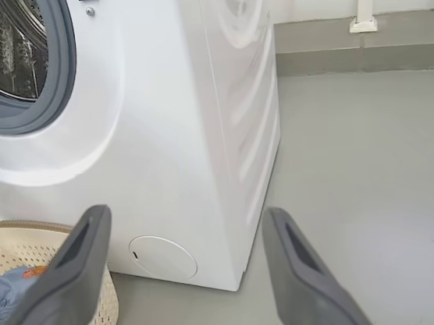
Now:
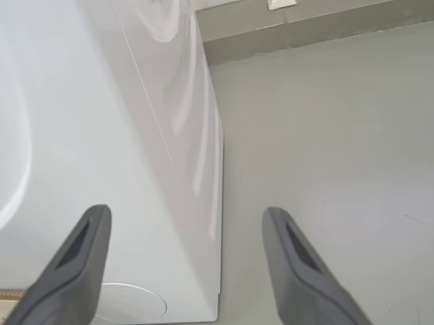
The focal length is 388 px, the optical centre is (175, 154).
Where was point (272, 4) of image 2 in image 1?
[353, 27]
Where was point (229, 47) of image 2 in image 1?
[302, 61]
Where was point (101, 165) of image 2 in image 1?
[169, 136]
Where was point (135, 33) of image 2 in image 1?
[216, 38]
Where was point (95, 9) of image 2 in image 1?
[190, 17]
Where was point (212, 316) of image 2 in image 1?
[235, 287]
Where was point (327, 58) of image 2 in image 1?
[396, 88]
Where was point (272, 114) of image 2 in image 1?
[330, 131]
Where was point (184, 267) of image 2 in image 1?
[219, 236]
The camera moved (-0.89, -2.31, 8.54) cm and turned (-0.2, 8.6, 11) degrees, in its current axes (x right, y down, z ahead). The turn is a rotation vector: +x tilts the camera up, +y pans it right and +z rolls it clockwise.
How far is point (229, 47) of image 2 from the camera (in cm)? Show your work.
Match in image 1: (302, 61)
Lens distortion: small
Without the rotation = (302, 61) rotated by (0.2, -8.6, -11) degrees = (221, 46)
Shift in x = 221 - 229 = -8 px, too small to triangulate
Depth by eye ≈ 103.2 cm
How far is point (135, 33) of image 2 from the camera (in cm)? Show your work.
Match in image 1: (216, 38)
Lens distortion: small
Without the rotation = (216, 38) rotated by (0.2, -8.6, -11) degrees = (135, 36)
Shift in y = 36 - 33 = 3 px, too small to triangulate
Depth by eye ≈ 32.9 cm
